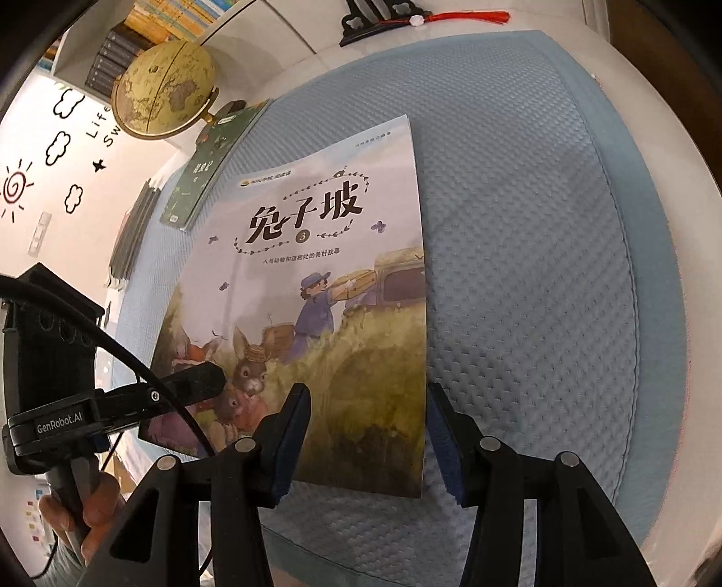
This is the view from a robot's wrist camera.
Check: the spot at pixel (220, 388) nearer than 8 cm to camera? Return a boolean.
false

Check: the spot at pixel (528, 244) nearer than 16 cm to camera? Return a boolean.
true

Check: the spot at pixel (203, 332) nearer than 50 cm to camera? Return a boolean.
true

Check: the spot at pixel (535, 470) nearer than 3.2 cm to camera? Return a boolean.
false

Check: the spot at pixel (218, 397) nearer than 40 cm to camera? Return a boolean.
true

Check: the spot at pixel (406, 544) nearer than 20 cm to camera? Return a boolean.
true

